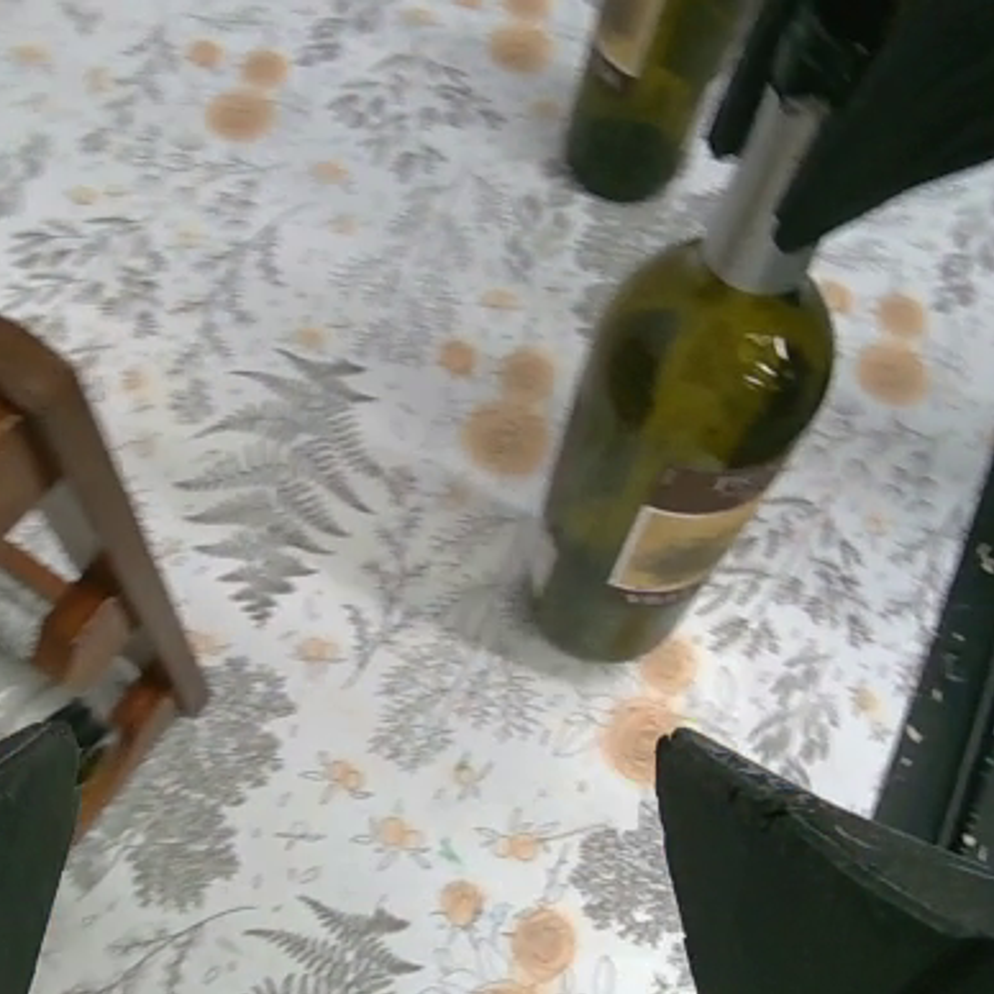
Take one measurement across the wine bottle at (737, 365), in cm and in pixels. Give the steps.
Physical span ≈ 6.8 cm
Endpoints: (617, 291), (813, 412)
Apparent span = √((813 - 617)² + (412 - 291)²) = 230 px
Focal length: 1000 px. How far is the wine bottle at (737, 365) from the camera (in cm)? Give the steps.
Distance from the camera = focal length × physical span / apparent span = 1000 × 6.8 / 230 = 29.6 cm
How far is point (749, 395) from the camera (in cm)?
28.3
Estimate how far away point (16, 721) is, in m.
0.202
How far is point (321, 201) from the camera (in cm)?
57.7
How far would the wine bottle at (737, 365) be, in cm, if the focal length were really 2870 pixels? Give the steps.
Distance from the camera = focal length × physical span / apparent span = 2870 × 6.8 / 230 = 84.9 cm
